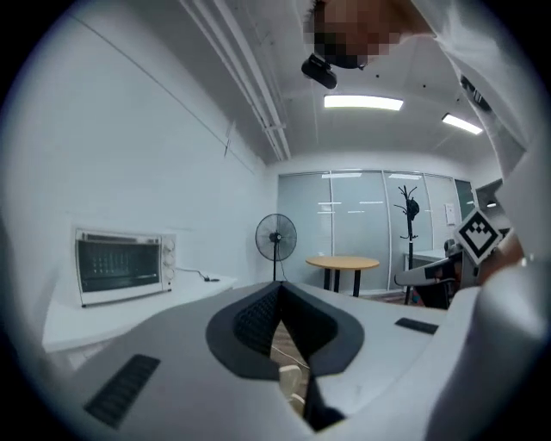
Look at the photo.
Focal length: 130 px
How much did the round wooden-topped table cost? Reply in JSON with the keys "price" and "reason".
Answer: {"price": null, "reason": "The picture doesn't show what the table cost, so I can't tell."}
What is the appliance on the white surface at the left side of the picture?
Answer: A white toaster oven
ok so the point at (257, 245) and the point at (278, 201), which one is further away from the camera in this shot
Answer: the point at (278, 201)
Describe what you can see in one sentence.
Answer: A fisheye view of a white-walled room with frosted glass panels, ceiling lights and several furnishings, with a black gripper in the foreground and a person in a light-coloured top leaning in at the upper right.
